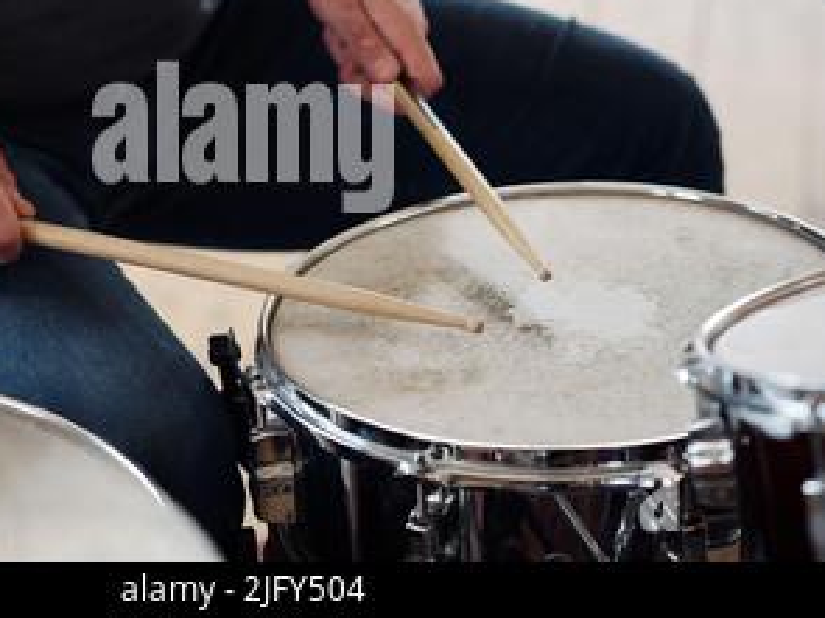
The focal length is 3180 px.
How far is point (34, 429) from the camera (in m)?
1.623
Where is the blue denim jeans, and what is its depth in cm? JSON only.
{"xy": [102, 311], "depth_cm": 189.8}
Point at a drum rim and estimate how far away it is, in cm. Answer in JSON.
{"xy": [510, 451], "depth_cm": 171.4}
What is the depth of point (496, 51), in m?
2.146
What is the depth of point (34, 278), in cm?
191.0
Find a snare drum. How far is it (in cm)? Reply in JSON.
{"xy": [513, 387], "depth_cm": 179.0}
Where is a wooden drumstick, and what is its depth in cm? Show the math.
Pixel: (236, 272)
Edge pixels: (23, 227), (482, 328)
Size in the image = sqrt((482 - 23)^2 + (328 - 227)^2) = 470 px
Real size ≈ 27.0 cm
Distance = focal length * real size / size in the image = 3180 * 27.0 / 470 = 182.7 cm
